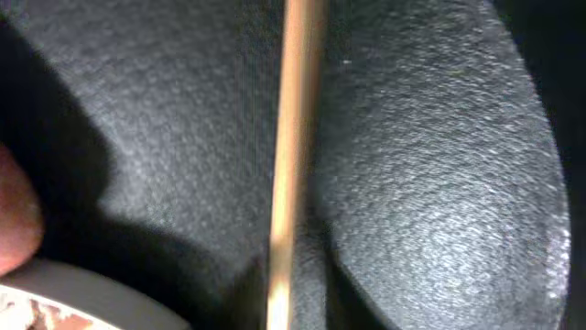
### Straight-line distance, the point at [401, 88] to the point at [415, 36]? Measure in m.
I get 0.012 m.

### At what distance from the camera does the point at [569, 94] appear? Measure in m.
It's roughly 0.065 m from the lens.

### From this vantage point, how far off is the point at [538, 294]? Measure in m.
About 0.090 m from the camera.

### For this image, determine the depth of the point at [510, 34]. Measure in m.
The camera is 0.063 m from the point at [510, 34].

### Estimate how far from the lens the point at [401, 88] is. Measure in m.
It's about 0.071 m away.

